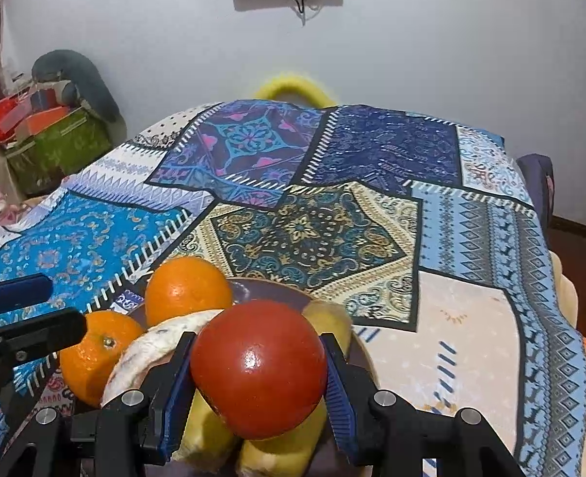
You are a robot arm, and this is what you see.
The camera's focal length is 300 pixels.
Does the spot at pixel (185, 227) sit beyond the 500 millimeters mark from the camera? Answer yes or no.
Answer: No.
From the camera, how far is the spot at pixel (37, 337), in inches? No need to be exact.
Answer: 3 inches.
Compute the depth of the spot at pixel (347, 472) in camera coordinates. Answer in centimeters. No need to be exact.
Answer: 12 centimeters.
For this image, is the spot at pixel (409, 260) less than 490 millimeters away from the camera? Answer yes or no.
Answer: Yes.
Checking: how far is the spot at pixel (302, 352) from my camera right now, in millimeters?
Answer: 89 millimeters.
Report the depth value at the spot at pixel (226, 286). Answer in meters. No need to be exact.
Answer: 0.17 meters.
